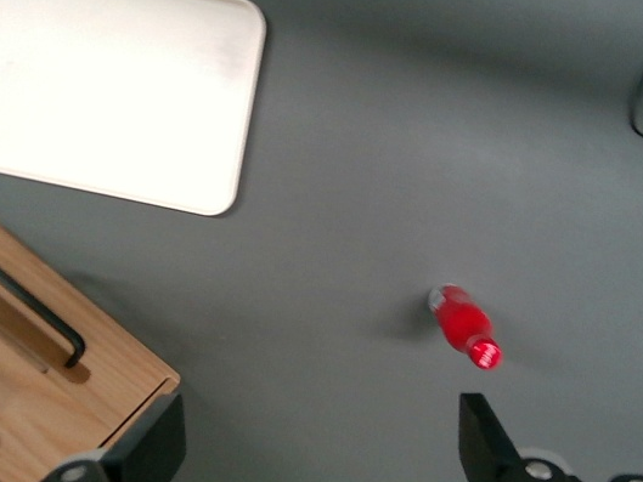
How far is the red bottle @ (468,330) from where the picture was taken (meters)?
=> The red bottle @ (468,330) sits about 0.46 m away.
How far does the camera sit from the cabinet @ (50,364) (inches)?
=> Estimated at 19 in.
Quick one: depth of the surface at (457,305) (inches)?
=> Roughly 21 in from the viewpoint.
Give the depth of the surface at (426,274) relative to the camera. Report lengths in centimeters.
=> The surface at (426,274) sits about 61 cm away.
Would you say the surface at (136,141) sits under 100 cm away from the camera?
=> yes
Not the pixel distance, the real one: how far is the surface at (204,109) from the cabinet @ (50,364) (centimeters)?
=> ~34 cm
